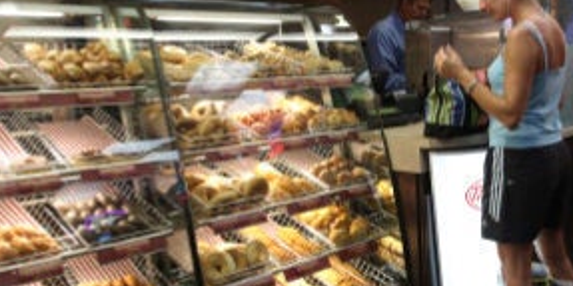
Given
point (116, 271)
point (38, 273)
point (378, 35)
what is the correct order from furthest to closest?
point (378, 35), point (116, 271), point (38, 273)

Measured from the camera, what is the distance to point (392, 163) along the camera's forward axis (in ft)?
10.7

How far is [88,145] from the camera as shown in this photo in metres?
2.71

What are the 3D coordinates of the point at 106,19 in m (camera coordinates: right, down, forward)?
(-0.74, -0.53, 2.77)

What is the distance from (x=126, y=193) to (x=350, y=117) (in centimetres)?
119

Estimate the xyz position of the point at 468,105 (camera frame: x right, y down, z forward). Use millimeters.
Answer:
(981, -205, 3137)

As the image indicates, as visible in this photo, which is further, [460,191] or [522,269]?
[460,191]

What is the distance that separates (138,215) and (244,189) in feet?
1.56

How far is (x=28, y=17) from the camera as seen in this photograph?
2.60 m

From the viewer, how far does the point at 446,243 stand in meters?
3.12

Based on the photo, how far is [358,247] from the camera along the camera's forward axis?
3.15 metres

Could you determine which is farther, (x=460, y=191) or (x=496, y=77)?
(x=460, y=191)

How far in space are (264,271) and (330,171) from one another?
679 millimetres

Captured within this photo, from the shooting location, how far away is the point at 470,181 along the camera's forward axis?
10.4 feet

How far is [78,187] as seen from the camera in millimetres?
2745

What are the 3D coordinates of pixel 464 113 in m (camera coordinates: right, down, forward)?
(0.95, -0.16, 3.10)

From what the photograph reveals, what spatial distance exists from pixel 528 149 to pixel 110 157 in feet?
5.71

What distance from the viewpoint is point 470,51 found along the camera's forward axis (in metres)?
5.54

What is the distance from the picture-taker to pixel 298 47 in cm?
337

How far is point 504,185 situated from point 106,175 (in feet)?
5.38

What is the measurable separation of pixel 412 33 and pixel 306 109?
2880 millimetres

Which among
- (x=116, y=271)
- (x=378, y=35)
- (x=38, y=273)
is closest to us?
(x=38, y=273)

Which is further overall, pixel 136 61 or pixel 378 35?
pixel 378 35
